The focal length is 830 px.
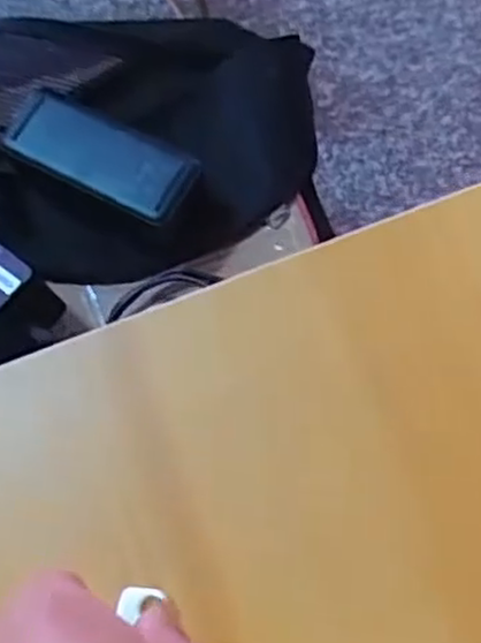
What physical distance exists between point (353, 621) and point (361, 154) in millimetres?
732

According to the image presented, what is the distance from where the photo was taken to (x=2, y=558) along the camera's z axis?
0.21 m

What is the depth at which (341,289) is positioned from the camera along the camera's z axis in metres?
0.22

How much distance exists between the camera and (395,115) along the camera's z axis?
89.3cm

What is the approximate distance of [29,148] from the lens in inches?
21.70

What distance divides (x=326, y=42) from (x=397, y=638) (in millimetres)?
857

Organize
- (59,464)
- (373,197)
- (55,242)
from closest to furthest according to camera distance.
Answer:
1. (59,464)
2. (55,242)
3. (373,197)

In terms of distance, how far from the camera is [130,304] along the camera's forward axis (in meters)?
0.56

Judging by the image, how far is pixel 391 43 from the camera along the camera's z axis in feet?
3.07

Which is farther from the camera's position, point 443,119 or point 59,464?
point 443,119

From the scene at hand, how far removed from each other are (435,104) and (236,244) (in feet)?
1.44

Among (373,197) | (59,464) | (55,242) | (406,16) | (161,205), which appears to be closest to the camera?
(59,464)

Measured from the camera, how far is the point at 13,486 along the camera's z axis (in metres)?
0.21

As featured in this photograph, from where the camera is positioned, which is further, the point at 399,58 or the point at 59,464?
the point at 399,58

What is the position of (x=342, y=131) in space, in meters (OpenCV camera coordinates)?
(0.110, -0.204, 0.888)

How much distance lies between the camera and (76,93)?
585 millimetres

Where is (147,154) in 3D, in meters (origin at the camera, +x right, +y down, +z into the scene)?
(-0.058, -0.106, 0.533)

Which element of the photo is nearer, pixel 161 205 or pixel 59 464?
pixel 59 464

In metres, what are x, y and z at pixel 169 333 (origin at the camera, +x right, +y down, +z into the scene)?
(-0.019, 0.003, 0.223)

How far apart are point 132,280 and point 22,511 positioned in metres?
0.36

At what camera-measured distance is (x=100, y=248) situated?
569 mm

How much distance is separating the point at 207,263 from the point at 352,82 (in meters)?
0.46

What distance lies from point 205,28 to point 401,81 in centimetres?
37.9
